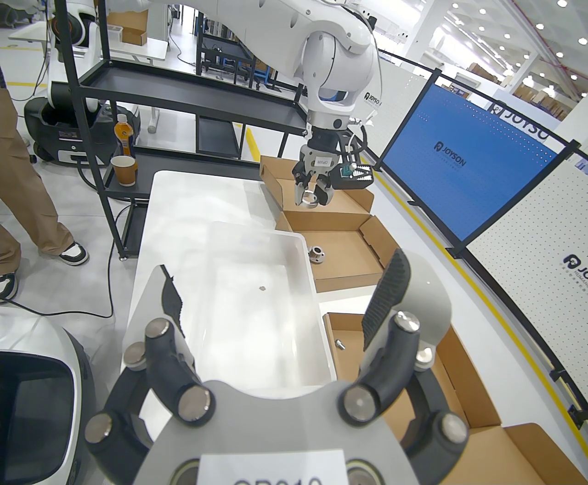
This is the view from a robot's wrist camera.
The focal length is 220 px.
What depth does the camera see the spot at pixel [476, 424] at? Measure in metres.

0.377 m

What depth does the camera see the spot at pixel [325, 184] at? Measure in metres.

0.453 m

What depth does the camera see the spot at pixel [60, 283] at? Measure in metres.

0.837 m

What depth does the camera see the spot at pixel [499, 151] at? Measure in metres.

1.553 m

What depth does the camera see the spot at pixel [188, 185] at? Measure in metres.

0.602 m

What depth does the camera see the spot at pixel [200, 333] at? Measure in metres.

0.369 m

